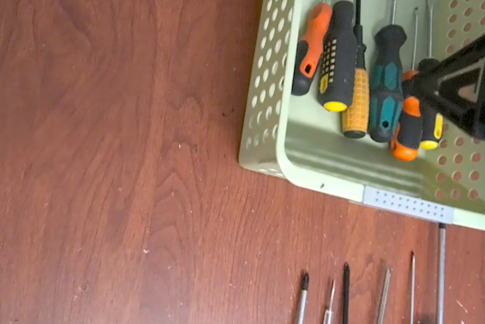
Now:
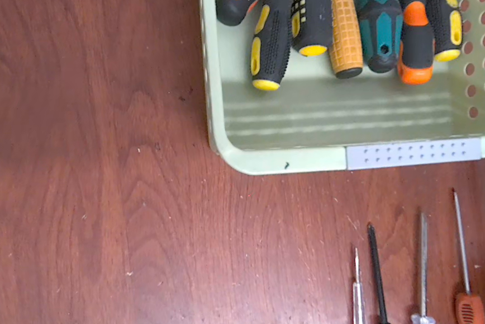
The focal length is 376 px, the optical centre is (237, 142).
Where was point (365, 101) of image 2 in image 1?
[359, 161]
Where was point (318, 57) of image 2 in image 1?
[335, 114]
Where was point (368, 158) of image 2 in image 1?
[378, 198]
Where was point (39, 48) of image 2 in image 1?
[119, 35]
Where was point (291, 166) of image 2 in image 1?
[325, 187]
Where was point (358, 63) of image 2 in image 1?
[363, 128]
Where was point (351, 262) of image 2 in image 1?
[326, 292]
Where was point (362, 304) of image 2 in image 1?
out of view
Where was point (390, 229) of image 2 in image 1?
[360, 272]
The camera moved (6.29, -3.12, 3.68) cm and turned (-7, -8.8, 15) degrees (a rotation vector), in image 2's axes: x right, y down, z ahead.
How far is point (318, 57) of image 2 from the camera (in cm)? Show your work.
Match in image 1: (335, 114)
Lens distortion: small, but non-square pixels can throw off triangulation
Estimated depth ≈ 27.8 cm
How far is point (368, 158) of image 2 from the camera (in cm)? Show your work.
Match in image 1: (378, 198)
Lens distortion: small
Corrected for the turn = (378, 198) rotated by (7, 8.8, -15) degrees = (452, 106)
Parallax in x = 452 − 368 = 84 px
Pixels from centre = 452 − 237 = 215 px
Depth = (focal length × move right − pixels from centre × move ahead) ÷ parallax = (376 × 6.29 − 215 × 3.68) ÷ 84 = (2365.04 − 791.2) ÷ 84 = 1573.84 ÷ 84 = 18.7 cm
